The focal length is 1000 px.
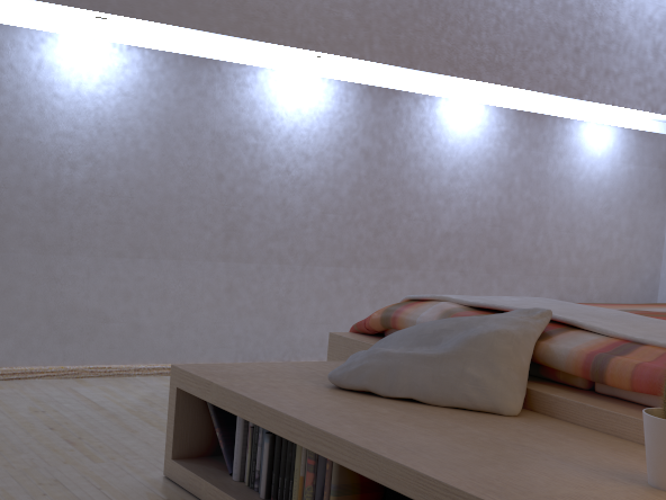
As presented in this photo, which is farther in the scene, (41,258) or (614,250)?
(614,250)

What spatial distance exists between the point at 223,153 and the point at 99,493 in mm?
2001

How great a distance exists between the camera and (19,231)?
3.73 m

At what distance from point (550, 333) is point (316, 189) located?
2015mm

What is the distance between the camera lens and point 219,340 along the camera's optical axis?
4.24 meters

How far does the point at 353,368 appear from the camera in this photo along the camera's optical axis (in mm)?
2470

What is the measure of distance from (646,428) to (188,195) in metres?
2.63

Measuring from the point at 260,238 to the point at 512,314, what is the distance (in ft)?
6.19

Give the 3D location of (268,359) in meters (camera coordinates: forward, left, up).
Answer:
(4.38, 0.29, -0.48)

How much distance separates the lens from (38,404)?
3.36 meters

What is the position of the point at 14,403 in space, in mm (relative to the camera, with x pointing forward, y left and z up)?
(3349, 1084, -522)

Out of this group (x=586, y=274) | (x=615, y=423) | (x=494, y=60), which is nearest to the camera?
(x=615, y=423)

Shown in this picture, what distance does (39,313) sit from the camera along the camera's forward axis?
380 centimetres

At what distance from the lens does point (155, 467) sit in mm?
2725

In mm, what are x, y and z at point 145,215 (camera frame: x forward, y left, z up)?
(4006, 753, 137)

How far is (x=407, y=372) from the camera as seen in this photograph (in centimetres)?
242

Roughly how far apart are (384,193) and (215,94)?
964mm

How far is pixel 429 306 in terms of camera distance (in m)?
2.99

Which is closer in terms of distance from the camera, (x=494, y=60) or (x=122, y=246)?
(x=122, y=246)

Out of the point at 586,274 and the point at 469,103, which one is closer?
the point at 469,103

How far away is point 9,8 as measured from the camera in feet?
12.0

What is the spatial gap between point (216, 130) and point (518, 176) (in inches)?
67.5

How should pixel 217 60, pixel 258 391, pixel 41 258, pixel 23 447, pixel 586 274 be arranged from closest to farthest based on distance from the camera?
1. pixel 258 391
2. pixel 23 447
3. pixel 41 258
4. pixel 217 60
5. pixel 586 274
